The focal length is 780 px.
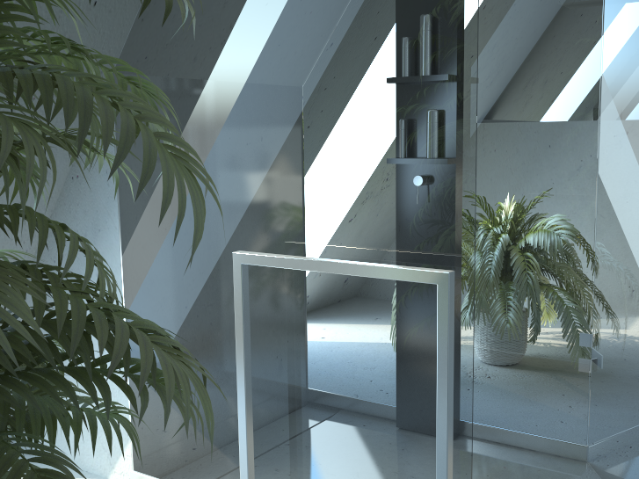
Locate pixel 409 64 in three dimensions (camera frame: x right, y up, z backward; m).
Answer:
(0.21, 0.41, -1.85)

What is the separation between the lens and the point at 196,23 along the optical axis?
87.3 inches

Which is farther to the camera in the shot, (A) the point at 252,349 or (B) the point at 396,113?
(A) the point at 252,349

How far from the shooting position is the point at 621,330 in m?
2.41

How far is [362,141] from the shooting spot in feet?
6.40

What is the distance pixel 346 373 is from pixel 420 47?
853 millimetres

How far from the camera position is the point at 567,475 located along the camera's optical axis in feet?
8.66

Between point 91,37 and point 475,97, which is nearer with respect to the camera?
point 475,97

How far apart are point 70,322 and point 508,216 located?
6.88ft

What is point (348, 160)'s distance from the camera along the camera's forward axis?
78.0 inches

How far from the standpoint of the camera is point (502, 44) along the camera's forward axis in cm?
275

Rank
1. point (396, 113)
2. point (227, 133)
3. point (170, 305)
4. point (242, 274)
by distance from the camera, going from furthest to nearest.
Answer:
point (170, 305), point (227, 133), point (242, 274), point (396, 113)

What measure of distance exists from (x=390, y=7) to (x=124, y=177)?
3.44ft

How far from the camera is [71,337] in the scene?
0.90m

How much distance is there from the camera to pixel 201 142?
2261 mm

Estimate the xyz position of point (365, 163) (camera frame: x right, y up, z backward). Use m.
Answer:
(0.11, 0.19, -1.95)

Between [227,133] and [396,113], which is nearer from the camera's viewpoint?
[396,113]

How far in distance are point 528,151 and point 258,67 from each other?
1108 millimetres

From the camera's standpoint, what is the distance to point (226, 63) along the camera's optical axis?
7.13ft

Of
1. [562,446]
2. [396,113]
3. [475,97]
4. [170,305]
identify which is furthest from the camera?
[562,446]

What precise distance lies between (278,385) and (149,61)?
1.03 meters

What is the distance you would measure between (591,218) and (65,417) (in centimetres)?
205

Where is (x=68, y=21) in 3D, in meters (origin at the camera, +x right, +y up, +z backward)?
(-0.70, 0.61, -2.20)
